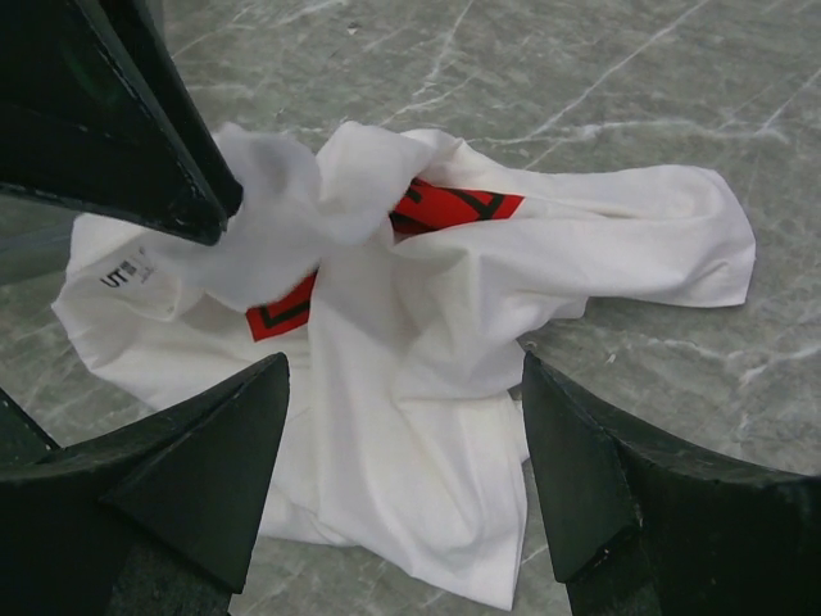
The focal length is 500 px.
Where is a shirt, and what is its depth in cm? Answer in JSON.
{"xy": [423, 348], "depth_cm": 30.7}
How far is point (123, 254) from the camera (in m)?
0.31
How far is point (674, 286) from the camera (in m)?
0.33
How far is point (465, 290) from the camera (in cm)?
29.1
